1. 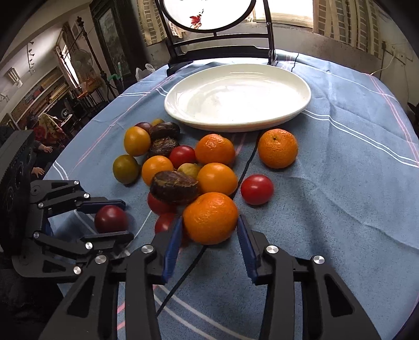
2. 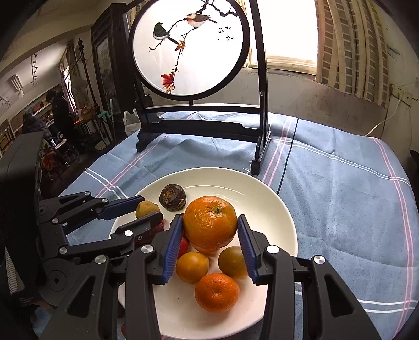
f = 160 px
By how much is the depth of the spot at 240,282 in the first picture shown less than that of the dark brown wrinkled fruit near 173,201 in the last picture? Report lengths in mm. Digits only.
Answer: 134
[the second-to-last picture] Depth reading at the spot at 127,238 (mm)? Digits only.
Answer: 136
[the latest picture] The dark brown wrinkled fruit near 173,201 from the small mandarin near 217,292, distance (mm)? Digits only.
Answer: 152
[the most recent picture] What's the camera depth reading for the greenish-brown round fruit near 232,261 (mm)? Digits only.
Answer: 152
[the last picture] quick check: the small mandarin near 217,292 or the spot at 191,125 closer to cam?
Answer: small mandarin near 217,292
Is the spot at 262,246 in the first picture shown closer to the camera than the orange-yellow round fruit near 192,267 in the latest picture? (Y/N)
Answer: Y
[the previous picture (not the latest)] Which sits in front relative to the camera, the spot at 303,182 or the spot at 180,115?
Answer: spot at 303,182
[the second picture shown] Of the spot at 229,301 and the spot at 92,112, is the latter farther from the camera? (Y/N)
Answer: Y
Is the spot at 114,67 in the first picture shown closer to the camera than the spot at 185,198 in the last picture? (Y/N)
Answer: N
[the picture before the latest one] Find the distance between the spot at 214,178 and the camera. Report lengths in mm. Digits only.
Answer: 144
